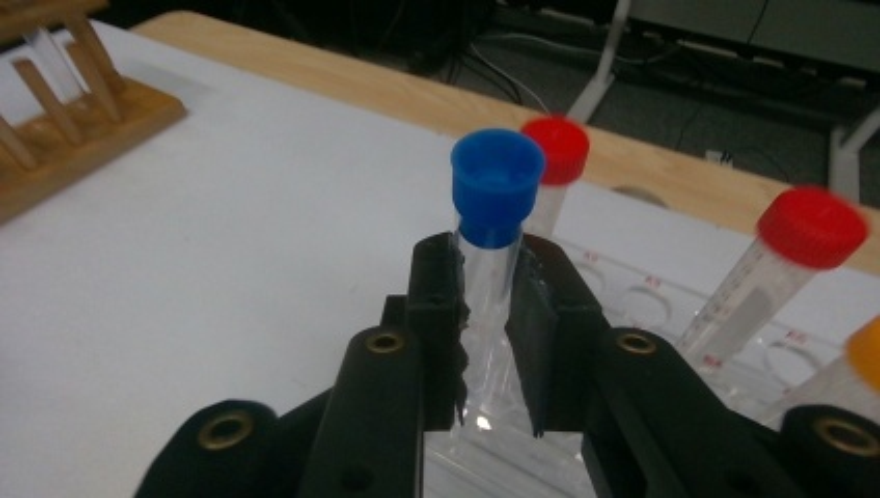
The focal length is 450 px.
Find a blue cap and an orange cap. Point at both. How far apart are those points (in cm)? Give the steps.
Blue cap: pixel (497, 154), depth ≈ 6.6 cm
Orange cap: pixel (862, 343), depth ≈ 10.1 cm
Offset in the image plane ≈ 9.4 cm
Depth offset = 10.1 - 6.6 = 3.5 cm
Total distance = √(offset in the image plane² + depth offset²) = √(9.4² + 3.5²) = 10.0 cm
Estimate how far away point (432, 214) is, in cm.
28.6
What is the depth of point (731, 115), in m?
1.484
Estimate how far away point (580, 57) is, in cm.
174.0
